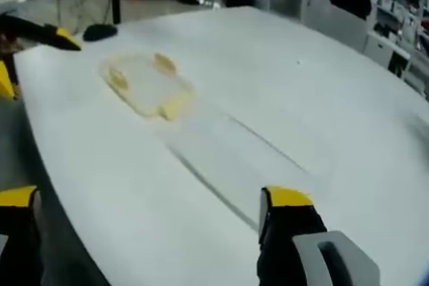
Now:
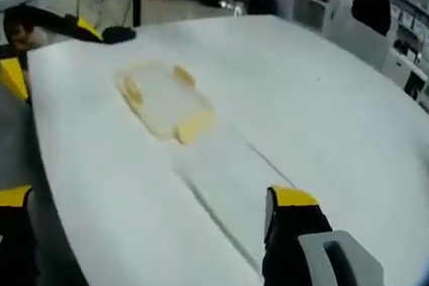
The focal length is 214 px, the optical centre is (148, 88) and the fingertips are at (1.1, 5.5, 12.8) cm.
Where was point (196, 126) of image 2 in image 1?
[180, 105]
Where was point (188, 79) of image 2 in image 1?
[169, 65]
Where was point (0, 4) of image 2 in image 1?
out of view
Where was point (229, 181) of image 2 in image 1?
[217, 150]
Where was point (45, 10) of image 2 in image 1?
[26, 20]
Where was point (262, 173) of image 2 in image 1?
[250, 143]
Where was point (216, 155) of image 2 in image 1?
[202, 128]
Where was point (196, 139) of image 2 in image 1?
[181, 116]
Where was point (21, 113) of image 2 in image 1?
[10, 110]
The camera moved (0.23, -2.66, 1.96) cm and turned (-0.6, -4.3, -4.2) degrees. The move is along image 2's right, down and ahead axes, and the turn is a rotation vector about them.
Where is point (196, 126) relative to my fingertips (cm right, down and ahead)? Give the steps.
Match in image 1: (180, 105)
Lens distortion: small
Without the rotation = (180, 105) rotated by (0.6, 4.3, 4.2) degrees = (195, 106)
Disparity in y = 106 - 126 = -20 px
Pixels from centre = 106 - 88 = 18 px
Depth = (focal length × move down - pixels from centre × move ahead) / disparity = (214 × (-2.66) - 18 × 1.96) / (-20) = (-569.24 - 35.28) / (-20) = -604.52 / (-20) = 30.2 cm
Right of the camera ≈ 6.9 cm
Down from the camera ≈ 5.5 cm
Offset = (right, down, depth) - fingertips = (6.9, 5.5, 30.2) - (1.1, 5.5, 12.8) = (5.8, 0.0, 17.4) cm
If I closed now, would that point be between the fingertips? no
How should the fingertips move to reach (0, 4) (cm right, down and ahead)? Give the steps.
Match in image 1: out of view, so can't triangulate
Depth by eye ≈ 20.0 cm
Right of the camera ≈ -18.1 cm
Down from the camera ≈ -10.3 cm
Offset = (right, down, depth) - fingertips = (-18.1, -10.3, 20.0) - (1.1, 5.5, 12.8) = (-19.2, -15.8, 7.2) cm
If I closed now, would that point be between the fingertips? no
